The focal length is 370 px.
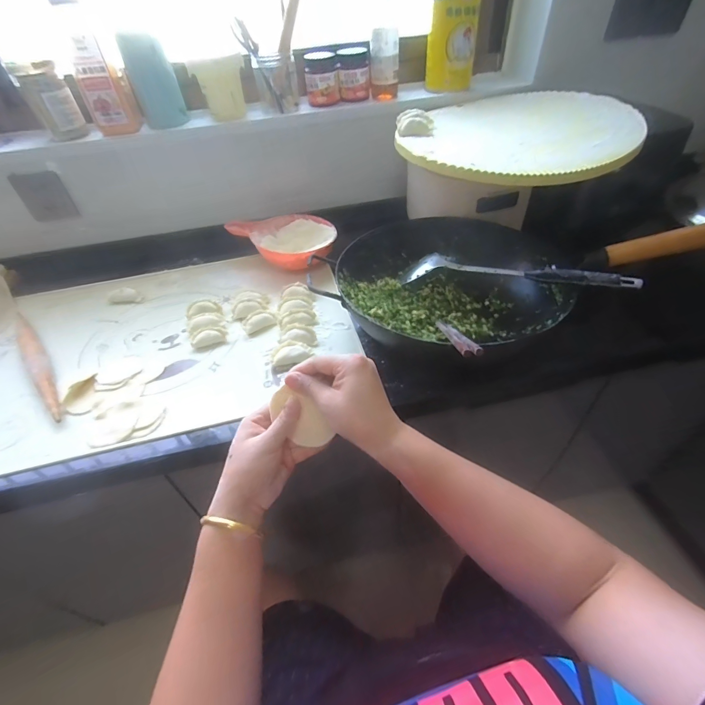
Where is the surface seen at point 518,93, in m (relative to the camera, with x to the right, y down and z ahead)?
(0.354, -0.552, 0.783)

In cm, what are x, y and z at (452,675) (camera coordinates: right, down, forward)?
(10.6, 34.1, 38.8)

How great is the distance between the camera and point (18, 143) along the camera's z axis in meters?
0.719

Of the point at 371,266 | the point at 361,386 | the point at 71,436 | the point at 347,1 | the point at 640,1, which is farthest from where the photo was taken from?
the point at 347,1

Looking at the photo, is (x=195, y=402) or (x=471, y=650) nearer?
(x=471, y=650)

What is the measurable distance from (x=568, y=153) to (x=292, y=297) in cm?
50.1

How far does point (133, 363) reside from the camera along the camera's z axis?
1.930ft

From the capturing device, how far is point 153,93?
725 mm

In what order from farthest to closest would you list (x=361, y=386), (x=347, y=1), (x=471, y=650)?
(x=347, y=1) > (x=471, y=650) > (x=361, y=386)

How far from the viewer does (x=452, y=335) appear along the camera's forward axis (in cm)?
44.1

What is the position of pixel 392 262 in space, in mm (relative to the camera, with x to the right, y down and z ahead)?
(74, -166, 679)

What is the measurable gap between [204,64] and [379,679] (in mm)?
1028

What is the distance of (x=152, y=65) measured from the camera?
695 mm

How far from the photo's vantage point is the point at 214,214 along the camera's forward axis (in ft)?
3.034

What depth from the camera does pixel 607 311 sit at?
0.832 metres

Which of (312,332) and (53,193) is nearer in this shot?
(312,332)

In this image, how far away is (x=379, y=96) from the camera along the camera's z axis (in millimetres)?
808

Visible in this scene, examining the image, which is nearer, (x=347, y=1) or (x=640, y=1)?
(x=640, y=1)

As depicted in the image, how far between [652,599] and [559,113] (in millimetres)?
755

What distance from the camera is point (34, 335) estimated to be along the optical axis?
0.636 meters

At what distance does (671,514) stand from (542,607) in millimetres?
997

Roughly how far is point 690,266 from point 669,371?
0.929 feet

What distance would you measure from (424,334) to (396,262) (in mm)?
191
